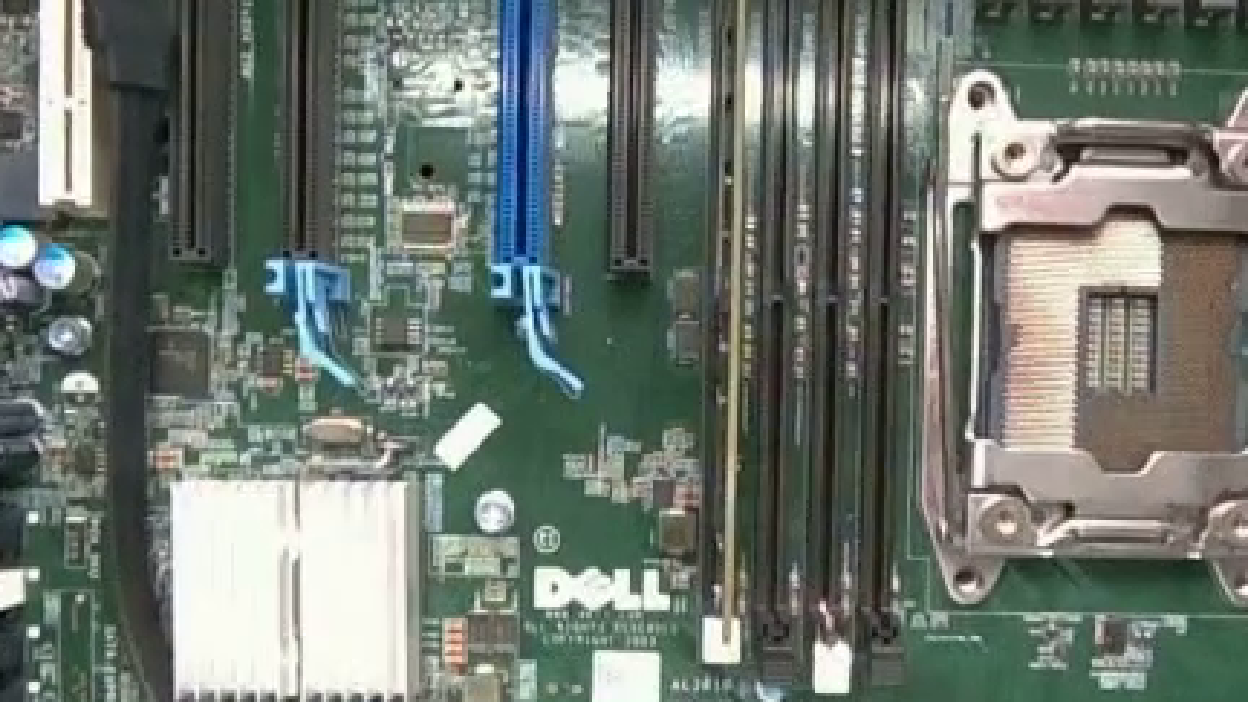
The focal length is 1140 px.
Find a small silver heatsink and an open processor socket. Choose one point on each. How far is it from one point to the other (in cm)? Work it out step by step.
Small silver heatsink: at (296, 587), depth ≈ 21.6 cm
Open processor socket: at (1122, 339), depth ≈ 22.3 cm
Offset across the image ≈ 16.7 cm
Depth offset = 22.3 - 21.6 = 0.7 cm
Straight-line distance = √(offset across the image² + depth offset²) = √(16.7² + 0.7²) = 16.7 cm
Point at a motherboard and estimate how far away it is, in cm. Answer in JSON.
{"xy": [611, 509], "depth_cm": 22.4}
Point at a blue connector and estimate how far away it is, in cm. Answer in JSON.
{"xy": [533, 44], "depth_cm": 21.1}
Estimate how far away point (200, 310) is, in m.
0.220
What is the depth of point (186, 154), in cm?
21.1
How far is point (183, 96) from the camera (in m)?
0.211
